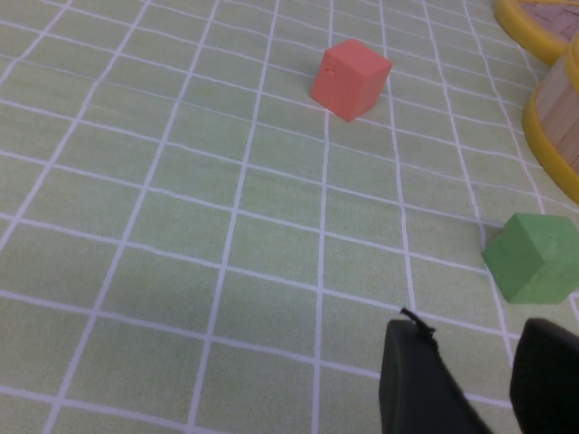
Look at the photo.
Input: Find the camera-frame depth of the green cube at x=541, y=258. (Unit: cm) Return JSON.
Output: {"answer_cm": 26.8}
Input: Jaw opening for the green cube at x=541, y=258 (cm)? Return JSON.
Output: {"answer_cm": 5.0}
